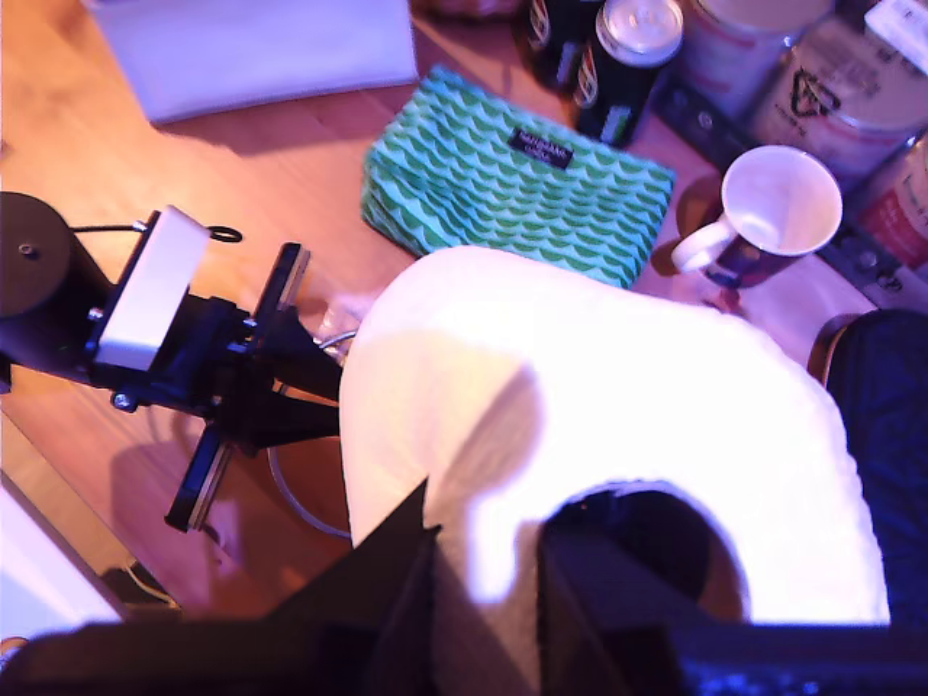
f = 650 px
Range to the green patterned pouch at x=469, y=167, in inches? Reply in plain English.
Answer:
The estimated depth of the green patterned pouch at x=469, y=167 from the camera is 20.7 in.
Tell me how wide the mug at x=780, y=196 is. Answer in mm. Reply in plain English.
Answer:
The span of the mug at x=780, y=196 from edge to edge is 66 mm.
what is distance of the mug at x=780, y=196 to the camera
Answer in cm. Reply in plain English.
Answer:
The estimated depth of the mug at x=780, y=196 from the camera is 45.9 cm.
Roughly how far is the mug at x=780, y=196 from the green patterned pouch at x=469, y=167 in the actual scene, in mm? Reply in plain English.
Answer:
Measured point to point, the mug at x=780, y=196 and the green patterned pouch at x=469, y=167 are 231 mm apart.
